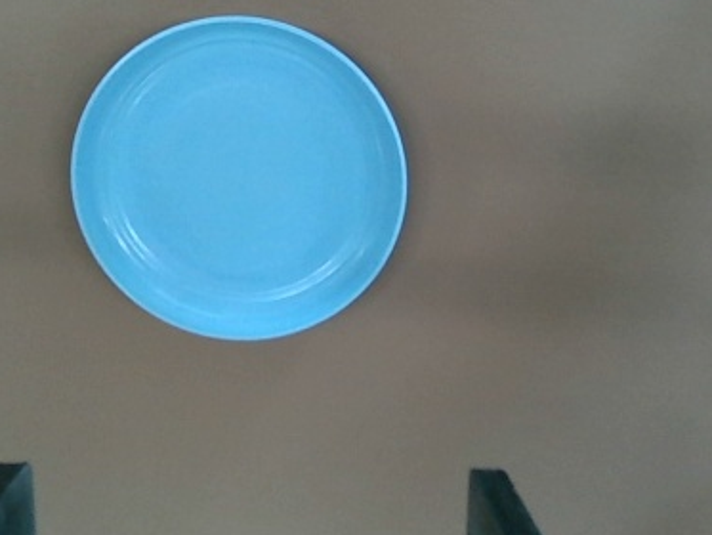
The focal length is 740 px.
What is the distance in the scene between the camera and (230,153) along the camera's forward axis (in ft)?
1.46

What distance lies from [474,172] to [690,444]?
0.26 meters

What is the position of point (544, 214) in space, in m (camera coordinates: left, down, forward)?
(-0.118, -0.034, 0.473)

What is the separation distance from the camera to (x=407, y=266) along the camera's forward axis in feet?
1.58

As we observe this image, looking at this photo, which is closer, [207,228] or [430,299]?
[207,228]

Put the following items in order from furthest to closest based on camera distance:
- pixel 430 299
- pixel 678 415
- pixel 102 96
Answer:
pixel 678 415
pixel 430 299
pixel 102 96

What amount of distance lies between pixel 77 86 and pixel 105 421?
0.770 ft

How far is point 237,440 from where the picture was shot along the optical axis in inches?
20.77

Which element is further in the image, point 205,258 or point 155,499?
point 155,499

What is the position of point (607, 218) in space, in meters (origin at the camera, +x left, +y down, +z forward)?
(-0.158, -0.031, 0.475)

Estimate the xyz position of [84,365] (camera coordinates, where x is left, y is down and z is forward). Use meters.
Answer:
(0.186, 0.067, 0.501)

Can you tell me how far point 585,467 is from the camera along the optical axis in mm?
547

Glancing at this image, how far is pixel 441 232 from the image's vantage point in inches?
18.67

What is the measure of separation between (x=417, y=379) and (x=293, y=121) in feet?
0.65

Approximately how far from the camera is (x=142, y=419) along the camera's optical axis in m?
0.52

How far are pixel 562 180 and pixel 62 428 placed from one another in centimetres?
38.0

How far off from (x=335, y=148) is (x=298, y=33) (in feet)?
0.24

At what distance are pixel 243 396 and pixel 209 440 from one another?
0.145ft

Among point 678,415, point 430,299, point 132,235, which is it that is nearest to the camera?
point 132,235

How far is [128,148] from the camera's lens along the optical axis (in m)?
0.43

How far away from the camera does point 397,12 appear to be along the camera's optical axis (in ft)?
1.38

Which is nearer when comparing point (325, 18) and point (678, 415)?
point (325, 18)

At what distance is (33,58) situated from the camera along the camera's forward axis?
0.42 metres
